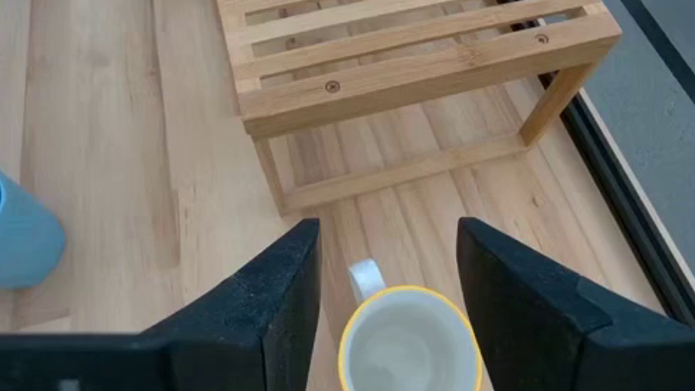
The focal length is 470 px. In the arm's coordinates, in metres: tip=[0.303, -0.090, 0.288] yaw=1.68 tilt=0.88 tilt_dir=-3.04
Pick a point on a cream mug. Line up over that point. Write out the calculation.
Cream mug: at (413, 354)
Where the gripper would land: (367, 352)
Gap right in the image ≈ 0.030 m
Gap up in the image ≈ 0.001 m
Image right, in the arm's axes = (cos(yaw), sin(yaw)) = (cos(1.68), sin(1.68)) = (-0.109, 0.994)
Image up, in the arm's axes = (-sin(yaw), cos(yaw)) = (-0.994, -0.109)
Move = gap right × image right + gap up × image up = 0.030 × (-0.109, 0.994) + 0.001 × (-0.994, -0.109) = (-0.004, 0.030) m
Goal = tip + move = (0.303, -0.090) + (-0.004, 0.030) = (0.299, -0.060) m
Length of the move = √((-0.004)² + 0.030²) = 0.030 m
Already lined up (within 0.02 m)? 0.030 ≥ 0.02, so no
